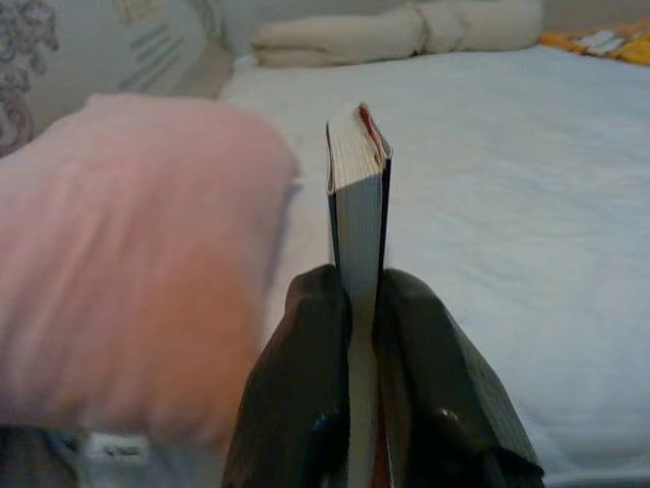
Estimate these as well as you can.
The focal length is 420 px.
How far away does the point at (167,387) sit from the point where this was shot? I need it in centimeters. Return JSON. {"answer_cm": 22.6}
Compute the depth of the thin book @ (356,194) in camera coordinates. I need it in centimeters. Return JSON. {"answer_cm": 8.3}
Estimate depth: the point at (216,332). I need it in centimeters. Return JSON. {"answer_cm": 25.1}
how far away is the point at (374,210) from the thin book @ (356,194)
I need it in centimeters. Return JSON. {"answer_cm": 0.5}
